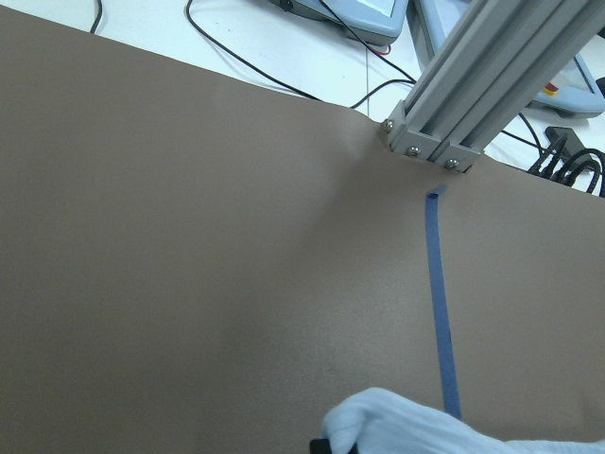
Which one's nearer, the surface at (354, 419) or the surface at (146, 122)?
[A] the surface at (146, 122)
[B] the surface at (354, 419)
B

Which one's nearer, the surface at (22, 159) or the surface at (210, 77)?
[A] the surface at (22, 159)
[B] the surface at (210, 77)
A

How far does the camera sit from the surface at (168, 314)?
[A] 8.2in
[B] 4.2in
A

From where this photo was taken, how far away is the surface at (11, 133)?
[A] 14.8in
[B] 5.6in
[C] 9.1in
[D] 3.4in
C

Does the surface at (56, 198) sit beyond the 6in mark from the camera?
[A] Yes
[B] No
A

